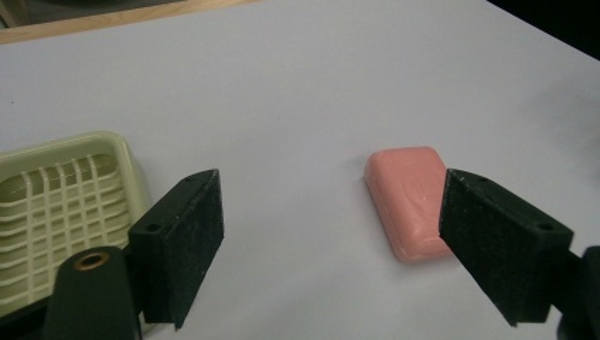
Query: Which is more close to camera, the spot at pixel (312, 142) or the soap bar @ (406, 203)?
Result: The soap bar @ (406, 203) is closest.
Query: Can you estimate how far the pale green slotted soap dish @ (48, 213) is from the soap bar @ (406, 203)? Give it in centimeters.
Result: It comes to 21.5 cm.
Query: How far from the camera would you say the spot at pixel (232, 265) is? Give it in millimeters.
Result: Estimated at 188 mm.
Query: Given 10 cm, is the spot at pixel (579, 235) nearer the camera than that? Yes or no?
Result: No
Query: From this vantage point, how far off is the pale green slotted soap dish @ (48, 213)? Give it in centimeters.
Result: I'd estimate 17.8 cm.
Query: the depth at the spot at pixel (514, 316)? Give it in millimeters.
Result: Its depth is about 71 mm.
